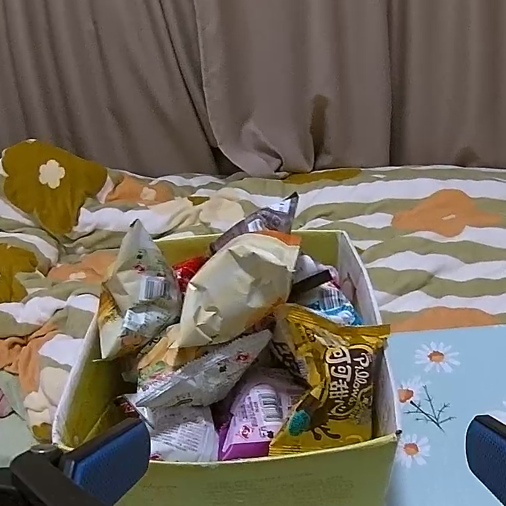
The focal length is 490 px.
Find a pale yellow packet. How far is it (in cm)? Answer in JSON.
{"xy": [245, 279], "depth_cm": 34.5}
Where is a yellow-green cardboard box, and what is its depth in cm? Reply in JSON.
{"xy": [333, 490], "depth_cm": 33.1}
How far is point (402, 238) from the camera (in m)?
1.118
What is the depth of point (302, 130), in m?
1.460
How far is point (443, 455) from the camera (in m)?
0.440
